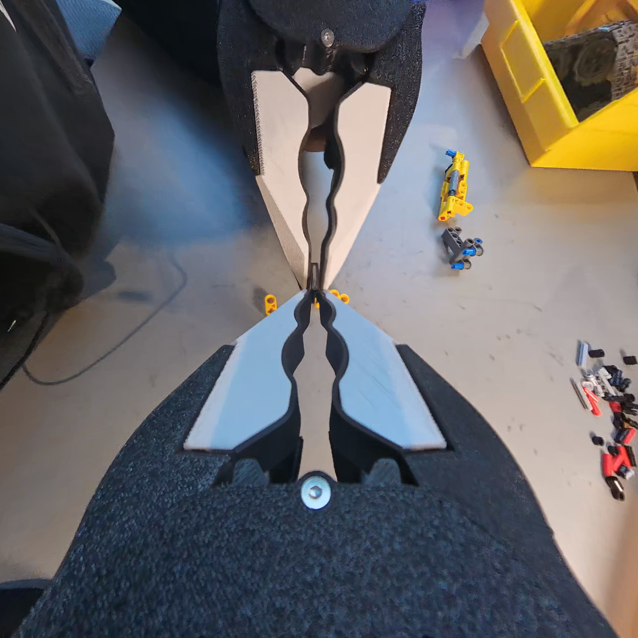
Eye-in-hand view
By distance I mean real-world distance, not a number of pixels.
Compute the norm of the vector from the spot at (409, 230) to the spot at (215, 17). Roughly is fine.
Answer: Around 0.22 meters.
Give the depth of the spot at (391, 335) relative to the camera. Roughly is fine.
Answer: Around 0.21 meters.
Which is the closer of the two, the spot at (409, 230) or the spot at (143, 243)?
Answer: The spot at (143, 243).
Please determine how far apart the spot at (304, 563) and the spot at (268, 430) are. Roughly is fine.
Answer: Around 0.03 meters.
Estimate how far the spot at (391, 335) lies from the spot at (113, 79) in the physical scene. Roughly is fine.
Answer: Around 0.29 meters.
Tell me the distance from the viewpoint to the spot at (215, 17). Roughly is fine.
Answer: Around 0.21 meters.
Work out whether the spot at (113, 79) or the spot at (304, 563) is the more distant one.
Answer: The spot at (113, 79).
